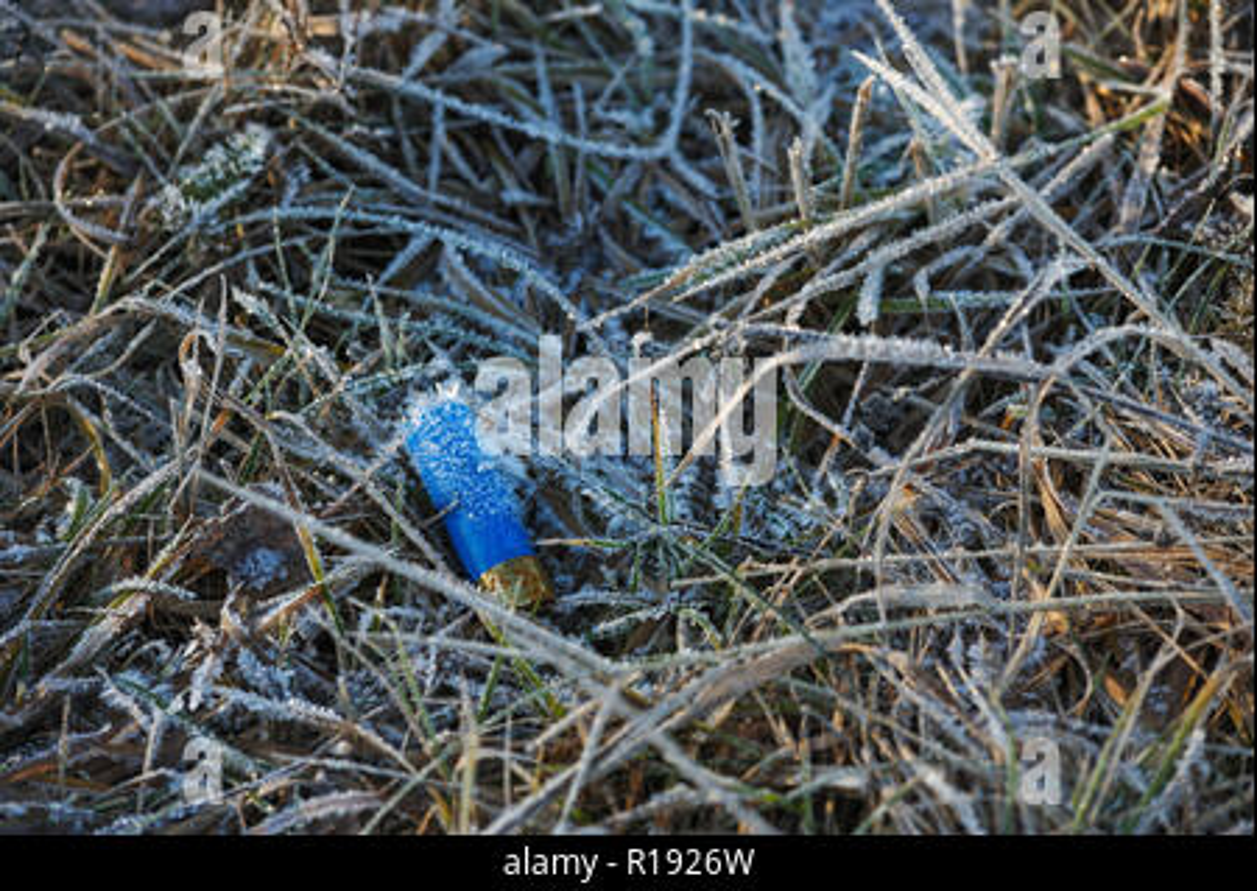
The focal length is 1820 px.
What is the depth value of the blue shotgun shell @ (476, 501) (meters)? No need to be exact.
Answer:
That's 0.50 meters.
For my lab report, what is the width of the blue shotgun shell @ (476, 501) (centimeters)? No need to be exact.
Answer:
Somewhere near 2 centimeters.
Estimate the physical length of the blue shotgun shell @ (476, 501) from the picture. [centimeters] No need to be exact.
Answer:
It comes to about 6 centimeters.
